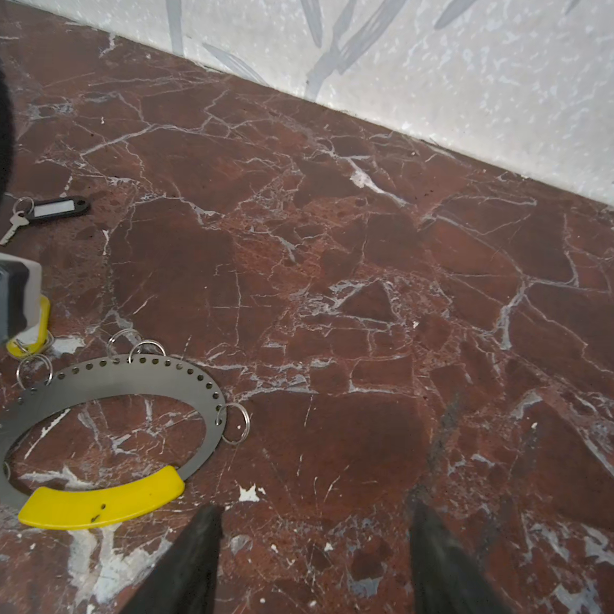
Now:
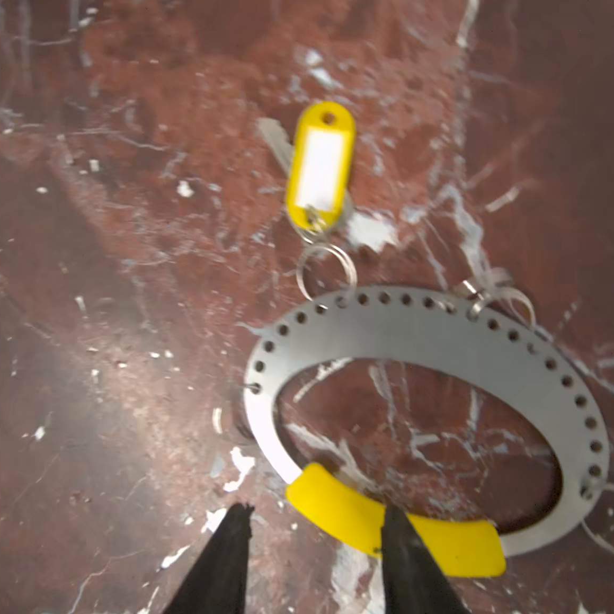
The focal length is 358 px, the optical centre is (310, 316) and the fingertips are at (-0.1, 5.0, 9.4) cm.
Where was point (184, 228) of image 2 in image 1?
out of view
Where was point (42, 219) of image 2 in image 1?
out of view
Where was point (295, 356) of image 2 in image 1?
[17, 427]
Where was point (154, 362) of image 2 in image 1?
out of view
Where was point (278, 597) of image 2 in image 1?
[23, 613]
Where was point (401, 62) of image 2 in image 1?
[73, 268]
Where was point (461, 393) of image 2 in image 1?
[138, 404]
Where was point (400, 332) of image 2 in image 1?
[88, 383]
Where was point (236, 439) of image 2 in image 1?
out of view
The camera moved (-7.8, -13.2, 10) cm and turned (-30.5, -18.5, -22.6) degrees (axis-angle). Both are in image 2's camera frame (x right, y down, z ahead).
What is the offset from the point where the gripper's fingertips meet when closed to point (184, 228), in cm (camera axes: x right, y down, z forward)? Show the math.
In image 1: out of view, so can't triangulate
Depth by eye ~ 15.0 cm
Right of the camera ~ -5.3 cm
Down from the camera ~ -3.4 cm
Offset = (right, down, depth) - fingertips = (-5.3, -3.4, 15.0) - (-0.1, 5.0, 9.4) = (-5.2, -8.4, 5.6) cm
Is that point where the fingertips would close? no
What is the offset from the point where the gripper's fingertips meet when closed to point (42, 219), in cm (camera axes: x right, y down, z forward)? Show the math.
In image 1: out of view, so can't triangulate
Depth by eye ~ 15.6 cm
Right of the camera ~ -11.7 cm
Down from the camera ~ -4.0 cm
Offset = (right, down, depth) - fingertips = (-11.7, -4.0, 15.6) - (-0.1, 5.0, 9.4) = (-11.6, -9.0, 6.2) cm
Is that point where the fingertips would close? no
